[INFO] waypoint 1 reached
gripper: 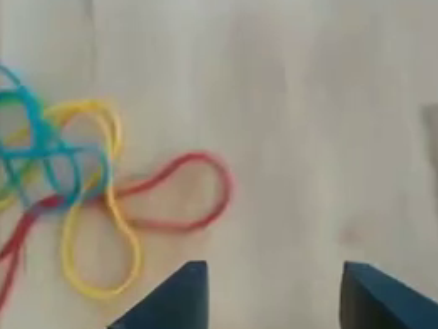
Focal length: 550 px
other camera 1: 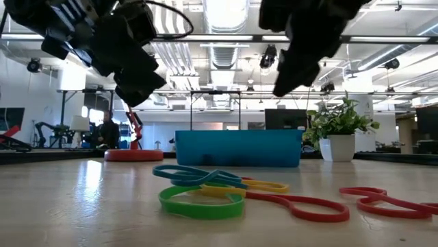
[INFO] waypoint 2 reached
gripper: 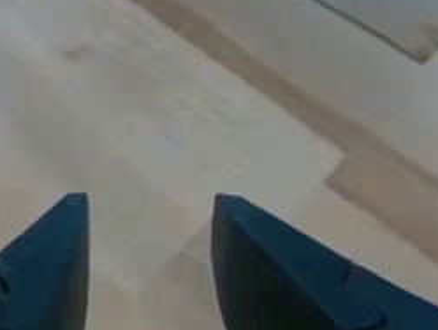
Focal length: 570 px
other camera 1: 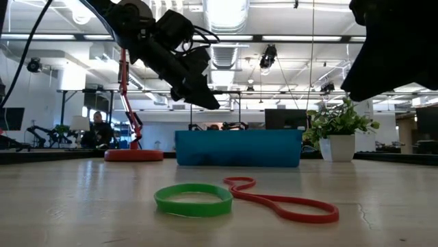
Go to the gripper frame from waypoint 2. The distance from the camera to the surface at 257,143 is 0.21 metres.
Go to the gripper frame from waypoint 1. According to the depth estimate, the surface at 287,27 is 0.23 metres from the camera.
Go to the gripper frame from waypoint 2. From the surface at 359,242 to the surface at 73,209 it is 0.13 metres.
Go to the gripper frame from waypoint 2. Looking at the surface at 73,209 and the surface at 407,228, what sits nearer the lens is the surface at 73,209.
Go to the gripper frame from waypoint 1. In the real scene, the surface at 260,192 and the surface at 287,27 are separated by 0.07 metres, point to point.
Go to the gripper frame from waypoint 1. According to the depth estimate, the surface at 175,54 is 0.24 metres from the camera.
